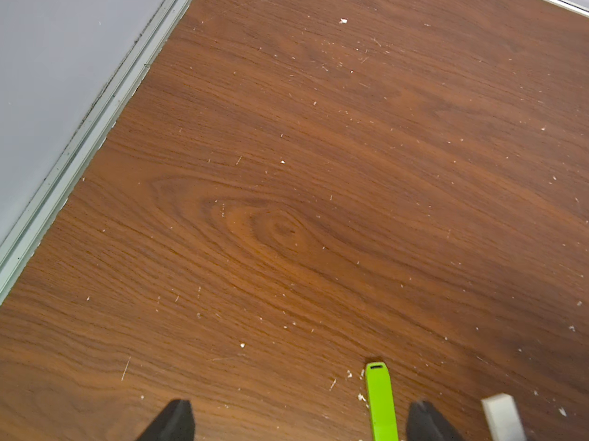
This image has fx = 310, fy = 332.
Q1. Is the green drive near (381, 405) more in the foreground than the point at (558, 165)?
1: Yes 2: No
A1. 1: Yes

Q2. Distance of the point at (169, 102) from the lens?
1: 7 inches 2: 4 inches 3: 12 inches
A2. 3: 12 inches

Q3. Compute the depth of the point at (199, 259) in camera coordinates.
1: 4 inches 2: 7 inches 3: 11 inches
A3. 3: 11 inches

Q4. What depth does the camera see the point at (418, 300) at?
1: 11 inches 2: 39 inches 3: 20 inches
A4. 1: 11 inches

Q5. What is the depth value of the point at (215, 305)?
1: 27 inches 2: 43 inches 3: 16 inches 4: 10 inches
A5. 4: 10 inches

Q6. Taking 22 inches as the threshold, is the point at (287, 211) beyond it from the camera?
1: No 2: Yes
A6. 1: No

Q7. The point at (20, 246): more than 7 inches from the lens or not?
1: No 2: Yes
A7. 2: Yes

